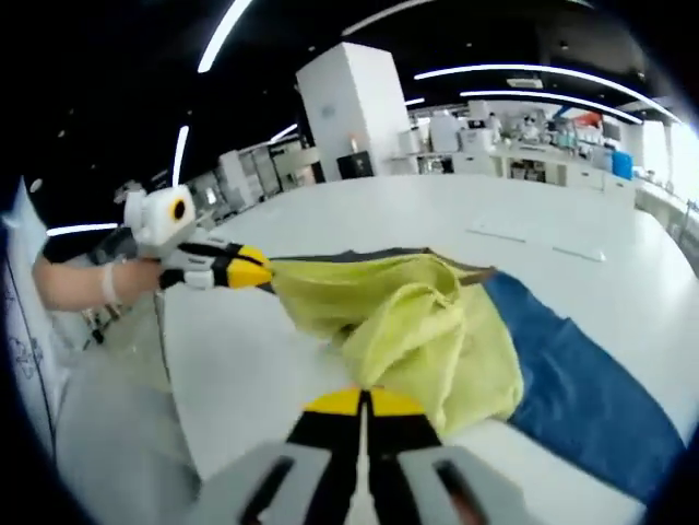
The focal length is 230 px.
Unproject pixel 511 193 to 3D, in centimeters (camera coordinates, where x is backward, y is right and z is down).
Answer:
(-58.0, 48.3, -28.6)

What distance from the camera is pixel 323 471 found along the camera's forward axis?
1.90 inches

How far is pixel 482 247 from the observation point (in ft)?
1.19

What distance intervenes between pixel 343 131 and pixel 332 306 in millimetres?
2973

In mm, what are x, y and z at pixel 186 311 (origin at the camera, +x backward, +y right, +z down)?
(-436, -425, 70)

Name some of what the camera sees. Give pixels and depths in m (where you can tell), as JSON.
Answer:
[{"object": "flat blue panel", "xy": [579, 383]}, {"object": "crumpled yellow cloth", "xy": [426, 328]}, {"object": "white pillar", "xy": [350, 109], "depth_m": 2.225}]

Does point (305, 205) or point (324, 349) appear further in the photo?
point (305, 205)

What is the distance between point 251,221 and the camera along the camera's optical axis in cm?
107.3

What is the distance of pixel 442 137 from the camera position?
6.324ft

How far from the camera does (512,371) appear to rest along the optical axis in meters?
0.16

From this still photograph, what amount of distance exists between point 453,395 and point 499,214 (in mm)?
464

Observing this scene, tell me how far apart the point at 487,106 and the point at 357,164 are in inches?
214.16

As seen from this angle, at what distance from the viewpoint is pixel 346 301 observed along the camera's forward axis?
0.22 meters

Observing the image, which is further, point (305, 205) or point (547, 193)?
point (305, 205)

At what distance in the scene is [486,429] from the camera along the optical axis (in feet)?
0.45

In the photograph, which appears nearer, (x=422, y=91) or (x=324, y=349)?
(x=324, y=349)

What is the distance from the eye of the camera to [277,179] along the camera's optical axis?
5.68m

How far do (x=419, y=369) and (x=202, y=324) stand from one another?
1.340ft
